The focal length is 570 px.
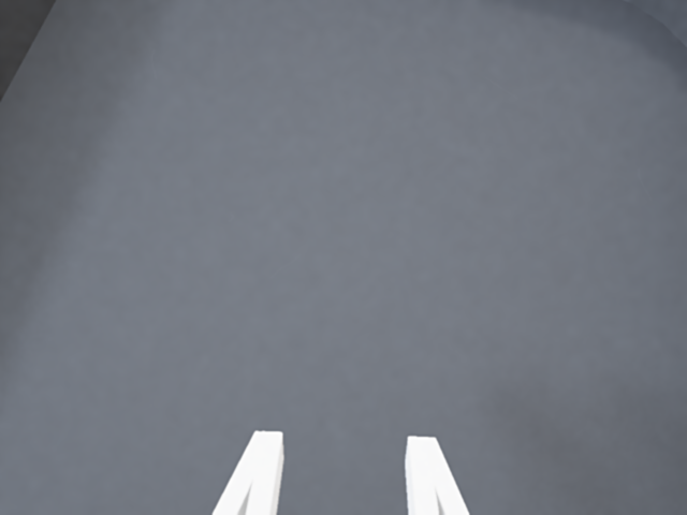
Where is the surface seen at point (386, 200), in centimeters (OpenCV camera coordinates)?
(1.2, -1.6, 15.9)

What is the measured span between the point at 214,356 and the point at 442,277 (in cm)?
6.2

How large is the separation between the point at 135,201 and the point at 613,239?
0.132 meters

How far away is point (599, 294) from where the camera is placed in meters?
0.156

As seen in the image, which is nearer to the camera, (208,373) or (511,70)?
(208,373)

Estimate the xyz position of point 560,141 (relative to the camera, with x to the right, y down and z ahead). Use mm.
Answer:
(66, -35, 175)

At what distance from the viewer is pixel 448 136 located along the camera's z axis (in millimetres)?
170

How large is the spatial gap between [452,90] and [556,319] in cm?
7.6

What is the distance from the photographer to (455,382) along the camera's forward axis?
0.465 feet

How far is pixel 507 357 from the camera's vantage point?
146mm

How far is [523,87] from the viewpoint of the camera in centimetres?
18.1

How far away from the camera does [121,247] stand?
144 mm

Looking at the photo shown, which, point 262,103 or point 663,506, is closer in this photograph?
point 663,506

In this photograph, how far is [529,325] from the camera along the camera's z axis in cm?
15.0

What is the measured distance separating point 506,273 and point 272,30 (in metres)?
0.101

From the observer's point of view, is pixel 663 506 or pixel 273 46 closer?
pixel 663 506

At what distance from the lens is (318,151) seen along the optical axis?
162mm
